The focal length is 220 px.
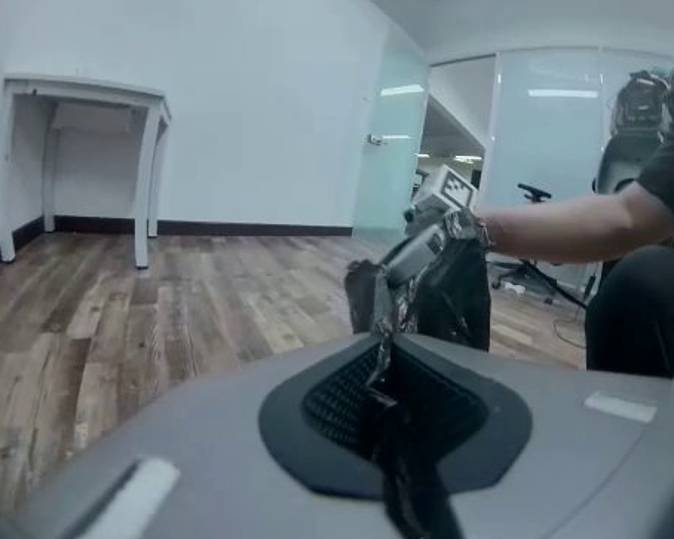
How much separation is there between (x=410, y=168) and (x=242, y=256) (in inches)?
84.53

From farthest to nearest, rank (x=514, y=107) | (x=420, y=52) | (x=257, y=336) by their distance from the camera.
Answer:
(x=420, y=52), (x=514, y=107), (x=257, y=336)

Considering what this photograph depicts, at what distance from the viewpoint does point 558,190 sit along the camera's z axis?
4.186ft

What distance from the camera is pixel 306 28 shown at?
1203 mm

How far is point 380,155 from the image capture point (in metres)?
2.134

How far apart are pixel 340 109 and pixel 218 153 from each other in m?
1.114

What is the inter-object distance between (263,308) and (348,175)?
62.78 inches

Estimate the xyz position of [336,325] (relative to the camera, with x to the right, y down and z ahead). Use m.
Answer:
(-0.005, 0.207, 0.835)

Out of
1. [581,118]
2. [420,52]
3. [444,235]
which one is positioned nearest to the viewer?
[444,235]

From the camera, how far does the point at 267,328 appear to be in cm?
76.6

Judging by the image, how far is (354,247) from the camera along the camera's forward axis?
6.268ft

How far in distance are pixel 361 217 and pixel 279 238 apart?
0.915 meters

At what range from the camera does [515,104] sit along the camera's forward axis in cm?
134.1

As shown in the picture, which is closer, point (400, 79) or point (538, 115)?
point (538, 115)

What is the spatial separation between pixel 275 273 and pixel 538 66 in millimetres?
2935

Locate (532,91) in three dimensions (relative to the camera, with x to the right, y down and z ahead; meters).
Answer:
(1.808, -1.643, 1.177)

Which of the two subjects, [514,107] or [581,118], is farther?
[514,107]

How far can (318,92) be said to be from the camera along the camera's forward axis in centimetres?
153.1

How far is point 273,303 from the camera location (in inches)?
36.28

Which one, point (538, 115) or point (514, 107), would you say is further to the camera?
point (514, 107)

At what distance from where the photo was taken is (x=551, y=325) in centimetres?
86.6

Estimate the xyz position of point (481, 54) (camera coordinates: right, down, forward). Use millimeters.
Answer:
(1496, -2316, 1394)

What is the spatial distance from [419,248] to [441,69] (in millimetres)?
3368
